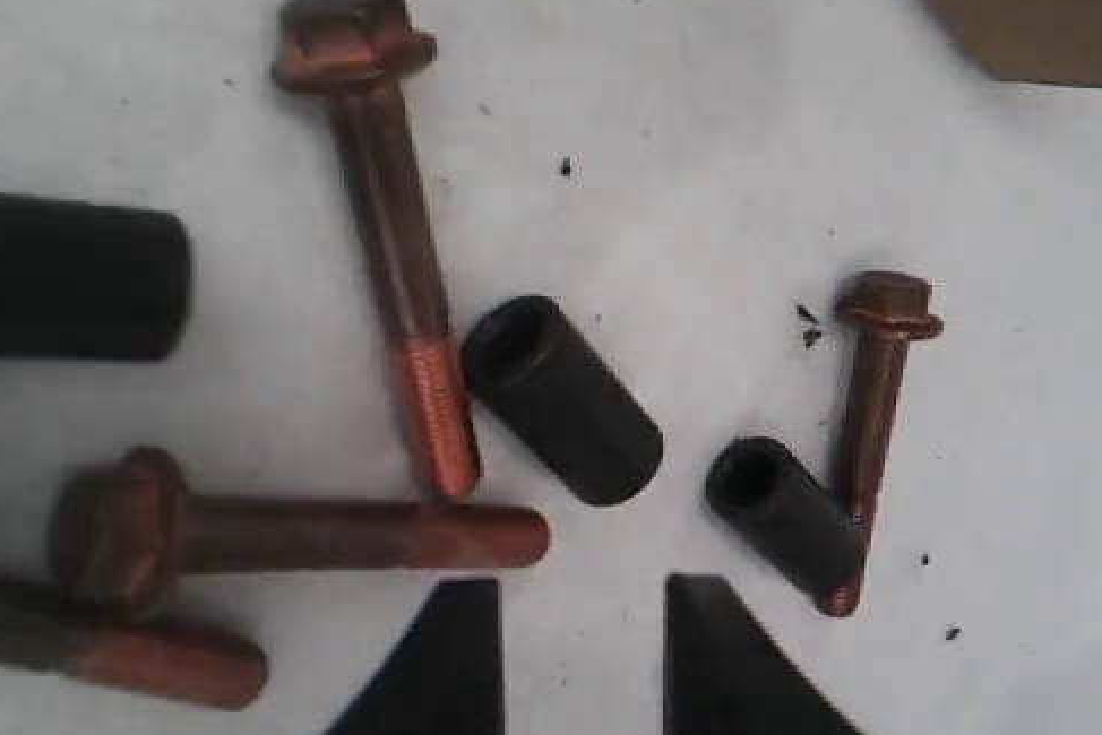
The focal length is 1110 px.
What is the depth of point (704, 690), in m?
0.09
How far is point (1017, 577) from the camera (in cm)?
29.2
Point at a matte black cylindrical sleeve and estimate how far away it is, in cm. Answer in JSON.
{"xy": [532, 369], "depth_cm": 15.8}
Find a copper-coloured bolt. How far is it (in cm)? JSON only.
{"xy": [885, 304], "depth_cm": 21.4}
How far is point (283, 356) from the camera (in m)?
0.15
